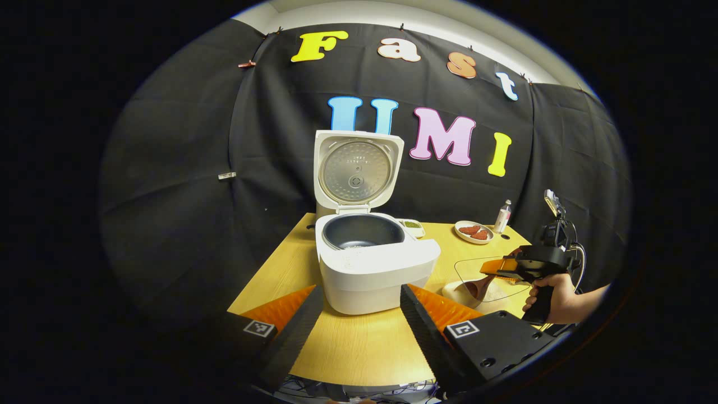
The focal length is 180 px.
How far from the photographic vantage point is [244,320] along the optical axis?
2.53 inches

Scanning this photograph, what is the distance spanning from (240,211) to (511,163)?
1.615 meters

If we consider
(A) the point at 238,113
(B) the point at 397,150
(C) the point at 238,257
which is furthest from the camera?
(C) the point at 238,257

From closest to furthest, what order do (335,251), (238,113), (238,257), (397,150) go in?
(335,251) → (397,150) → (238,113) → (238,257)

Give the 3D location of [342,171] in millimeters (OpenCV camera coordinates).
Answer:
(-57, -107, 481)

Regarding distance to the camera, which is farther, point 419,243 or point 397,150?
point 397,150

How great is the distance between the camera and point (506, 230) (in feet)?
2.620

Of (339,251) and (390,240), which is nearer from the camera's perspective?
(339,251)

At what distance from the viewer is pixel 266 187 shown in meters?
0.817

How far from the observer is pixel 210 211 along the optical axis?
1.951 ft

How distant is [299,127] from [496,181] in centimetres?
114.5

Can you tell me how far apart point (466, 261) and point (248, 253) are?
109.1 centimetres

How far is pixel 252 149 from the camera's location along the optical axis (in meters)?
0.738

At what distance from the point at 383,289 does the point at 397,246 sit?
0.309 ft

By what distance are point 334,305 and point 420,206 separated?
2.375 ft

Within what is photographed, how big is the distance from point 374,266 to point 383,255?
3.2 centimetres

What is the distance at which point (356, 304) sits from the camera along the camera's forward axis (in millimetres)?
294

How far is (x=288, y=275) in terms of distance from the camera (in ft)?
1.433

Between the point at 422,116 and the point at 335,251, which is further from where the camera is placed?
the point at 422,116

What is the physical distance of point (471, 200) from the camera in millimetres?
895

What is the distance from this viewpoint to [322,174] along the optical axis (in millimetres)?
470

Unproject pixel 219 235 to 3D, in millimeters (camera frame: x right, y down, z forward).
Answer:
(-699, 164, 653)

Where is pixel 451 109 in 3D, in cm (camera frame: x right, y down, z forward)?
(45.3, -56.0, 71.0)
